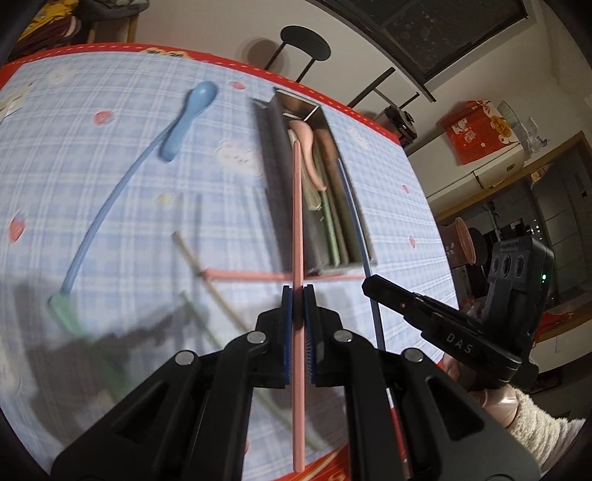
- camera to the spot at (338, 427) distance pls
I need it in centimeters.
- approx. 19.5 centimeters
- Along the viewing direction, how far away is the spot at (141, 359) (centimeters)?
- approx. 13.0 centimeters
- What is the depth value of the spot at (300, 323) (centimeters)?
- approx. 11.5 centimeters
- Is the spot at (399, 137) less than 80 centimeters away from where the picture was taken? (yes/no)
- no
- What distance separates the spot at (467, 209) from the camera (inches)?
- approx. 72.5 inches
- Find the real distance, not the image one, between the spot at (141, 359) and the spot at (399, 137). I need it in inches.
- approx. 57.1 inches
